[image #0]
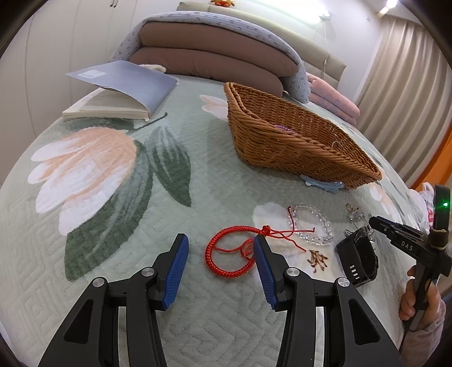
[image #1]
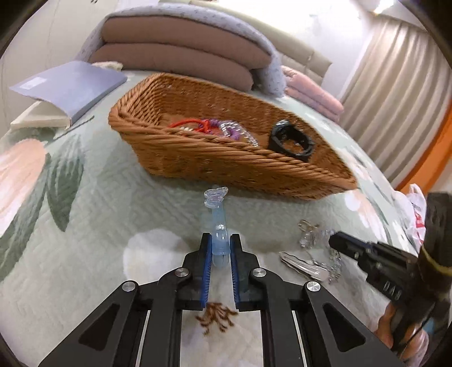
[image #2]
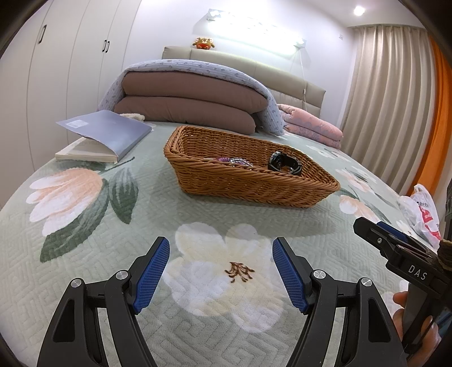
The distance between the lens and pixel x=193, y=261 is 157 mm.
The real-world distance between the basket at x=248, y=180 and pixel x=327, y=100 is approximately 2432 mm.
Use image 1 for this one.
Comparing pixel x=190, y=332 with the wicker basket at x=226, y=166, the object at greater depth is the wicker basket at x=226, y=166.
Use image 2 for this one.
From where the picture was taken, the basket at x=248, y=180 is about 225 mm away.
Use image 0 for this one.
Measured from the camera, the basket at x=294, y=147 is 163 mm away.
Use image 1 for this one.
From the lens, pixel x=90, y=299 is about 73 mm away.
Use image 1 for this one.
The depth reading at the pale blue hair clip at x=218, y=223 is 136 mm.
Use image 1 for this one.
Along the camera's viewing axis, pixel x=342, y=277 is 151 mm out.
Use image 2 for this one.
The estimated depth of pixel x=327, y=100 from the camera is 1787 mm.
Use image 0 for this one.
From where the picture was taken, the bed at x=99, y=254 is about 98 mm away.
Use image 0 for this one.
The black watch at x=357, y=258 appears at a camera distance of 125 mm.
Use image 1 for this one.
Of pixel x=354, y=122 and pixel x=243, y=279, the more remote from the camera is pixel x=354, y=122.
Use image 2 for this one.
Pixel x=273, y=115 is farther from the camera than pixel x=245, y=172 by 552 mm.
